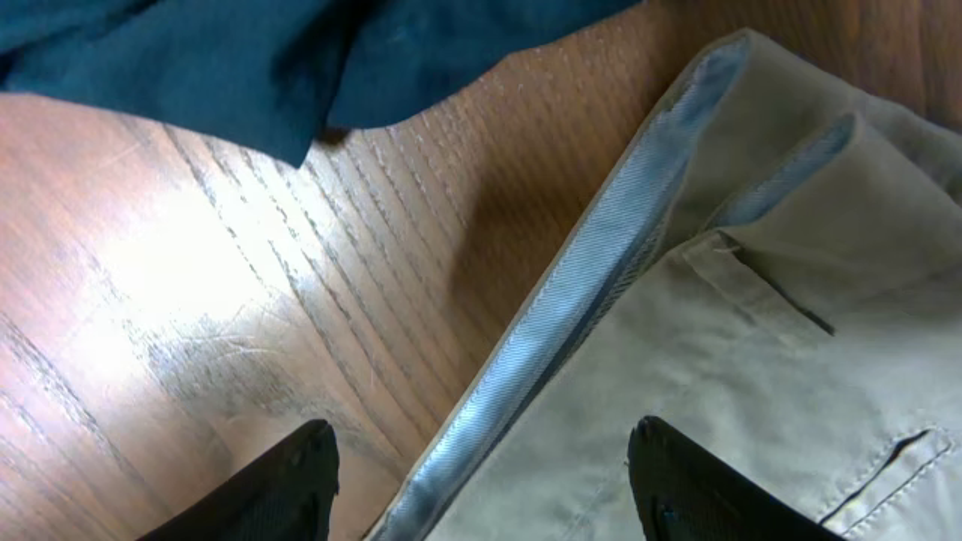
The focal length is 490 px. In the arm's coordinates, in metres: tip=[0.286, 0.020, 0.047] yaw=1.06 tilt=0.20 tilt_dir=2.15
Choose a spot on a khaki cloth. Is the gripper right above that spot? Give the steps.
Khaki cloth: at (776, 338)
Spot straight below the gripper: (463, 325)
Gap right in the picture ≈ 0.100 m
Gap up in the picture ≈ -0.005 m
Picture right, in the arm's axes = (cos(yaw), sin(yaw)) = (cos(1.06), sin(1.06)) = (0.489, 0.872)
Picture up, in the arm's axes = (-sin(yaw), cos(yaw)) = (-0.872, 0.489)
Move = gap right × picture right + gap up × picture up = 0.100 × (0.489, 0.872) + (-0.005) × (-0.872, 0.489) = (0.053, 0.085) m
Target = tip + move = (0.286, 0.020) + (0.053, 0.085) = (0.339, 0.105) m
Distance to move = √(0.053² + 0.085²) = 0.100 m
Lined up (within 0.02 m)? 0.100 ≥ 0.02, so no
